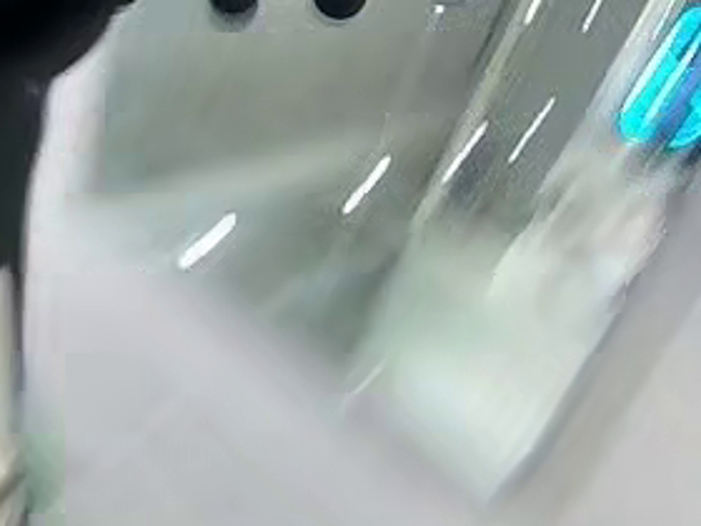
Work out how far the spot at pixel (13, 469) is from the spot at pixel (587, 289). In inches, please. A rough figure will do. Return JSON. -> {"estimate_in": 22}
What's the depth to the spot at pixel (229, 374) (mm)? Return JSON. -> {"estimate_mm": 1016}
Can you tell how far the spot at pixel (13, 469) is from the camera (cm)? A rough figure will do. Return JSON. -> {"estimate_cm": 25}
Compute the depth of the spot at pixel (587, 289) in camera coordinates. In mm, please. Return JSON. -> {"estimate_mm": 720}
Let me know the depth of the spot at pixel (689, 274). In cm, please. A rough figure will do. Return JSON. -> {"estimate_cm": 67}
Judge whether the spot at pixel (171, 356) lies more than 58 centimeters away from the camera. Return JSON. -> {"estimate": true}
